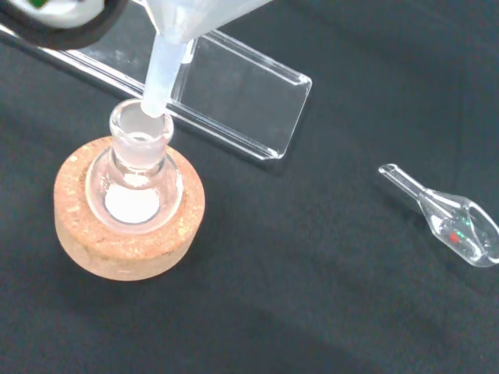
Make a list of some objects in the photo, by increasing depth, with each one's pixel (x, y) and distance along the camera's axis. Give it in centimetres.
- clear glass flask: [134, 186], 24.7 cm
- pear-shaped glass flask: [458, 222], 35.2 cm
- clear plastic tray: [230, 91], 36.6 cm

